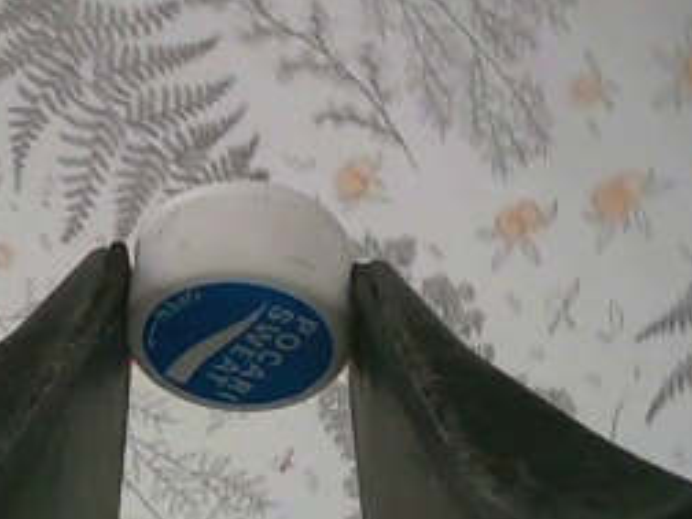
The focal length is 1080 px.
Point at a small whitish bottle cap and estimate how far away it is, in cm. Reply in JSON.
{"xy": [240, 262], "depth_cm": 13.4}
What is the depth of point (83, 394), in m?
0.104
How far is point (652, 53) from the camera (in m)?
0.401
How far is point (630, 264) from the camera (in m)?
0.387
